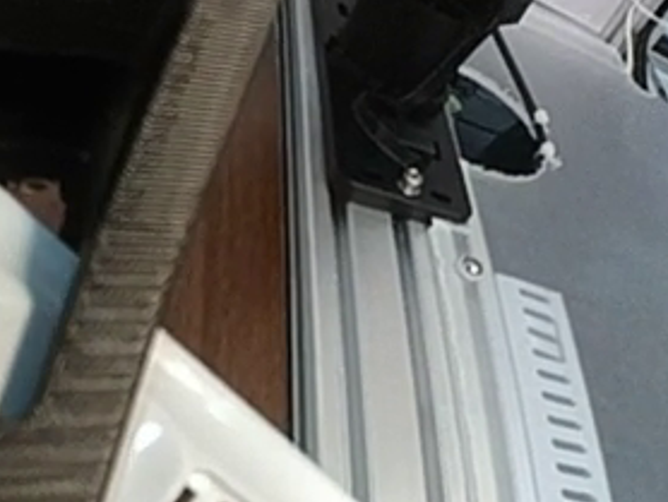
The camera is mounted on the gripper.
Looking at this photo, is point (385, 142) or point (1, 407) farther from where the picture was taken? Use a full sentence.
Answer: As for point (385, 142) and point (1, 407), the farther away is point (385, 142).
Need the farther of point (224, 476) and point (488, 366) from the camera. Use a full sentence.
Answer: Given point (224, 476) and point (488, 366), the farther one from the lens is point (488, 366).
Need depth of point (407, 234) from the camera. Use a full sentence.
Answer: As far as I can tell, point (407, 234) is 35.6cm from the camera.
Depth reading at point (517, 226)? Use a full sentence.
Answer: The depth of point (517, 226) is 39.4cm.
Tell me the distance from the viewpoint to point (448, 335). Use a full sentence.
Answer: Point (448, 335) is at a depth of 32.2cm.
